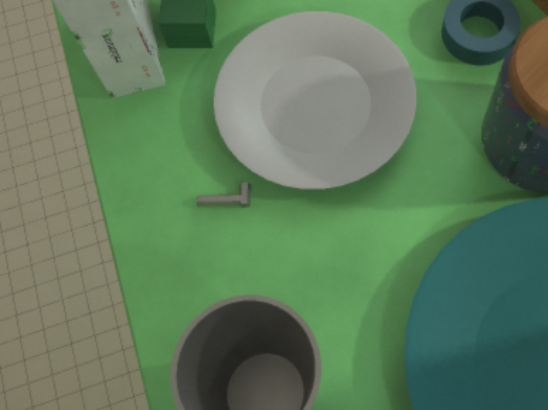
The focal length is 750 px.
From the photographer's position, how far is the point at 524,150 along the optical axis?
44.9 cm

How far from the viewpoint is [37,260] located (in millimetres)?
1320

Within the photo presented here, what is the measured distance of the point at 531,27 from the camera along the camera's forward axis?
0.428 meters

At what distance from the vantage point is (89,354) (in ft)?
4.118

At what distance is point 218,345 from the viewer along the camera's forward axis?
430 mm

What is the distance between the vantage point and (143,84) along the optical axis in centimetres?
54.6

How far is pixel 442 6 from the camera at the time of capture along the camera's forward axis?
0.557 m
